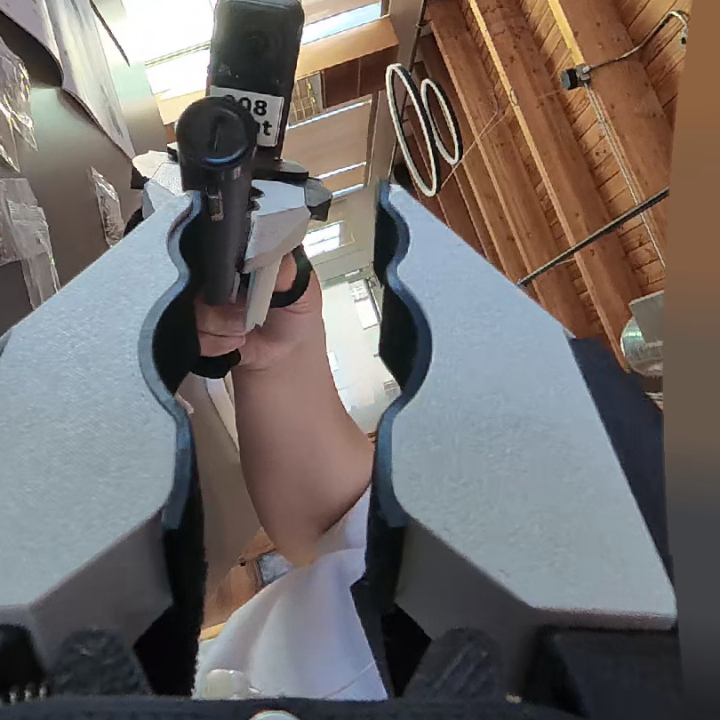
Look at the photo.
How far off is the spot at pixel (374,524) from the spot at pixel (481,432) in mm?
about 16 mm

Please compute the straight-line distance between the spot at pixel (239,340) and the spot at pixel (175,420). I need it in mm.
about 276 mm

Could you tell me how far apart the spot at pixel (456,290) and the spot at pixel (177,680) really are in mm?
about 202 mm

